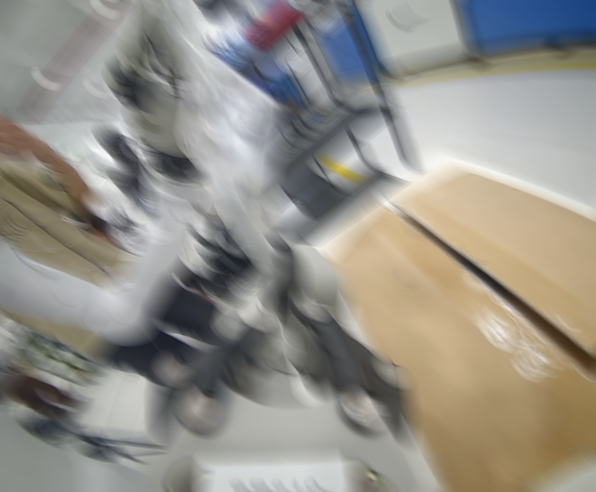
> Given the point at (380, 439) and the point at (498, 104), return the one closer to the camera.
point at (380, 439)
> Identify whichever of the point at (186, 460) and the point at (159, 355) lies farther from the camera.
point at (159, 355)
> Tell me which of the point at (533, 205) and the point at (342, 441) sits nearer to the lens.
point at (342, 441)
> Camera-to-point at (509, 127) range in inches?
47.8
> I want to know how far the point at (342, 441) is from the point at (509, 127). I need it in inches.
74.0
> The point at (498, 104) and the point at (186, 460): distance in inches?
86.9
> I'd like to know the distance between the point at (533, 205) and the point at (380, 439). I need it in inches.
11.9
